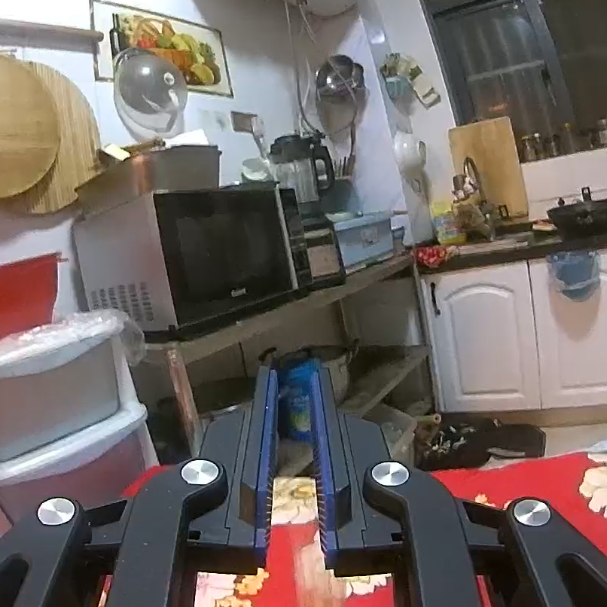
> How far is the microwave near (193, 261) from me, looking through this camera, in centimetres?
~88.6 cm.
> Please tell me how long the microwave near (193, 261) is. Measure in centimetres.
~55.5 cm.
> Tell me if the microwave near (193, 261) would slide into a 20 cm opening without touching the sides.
No.
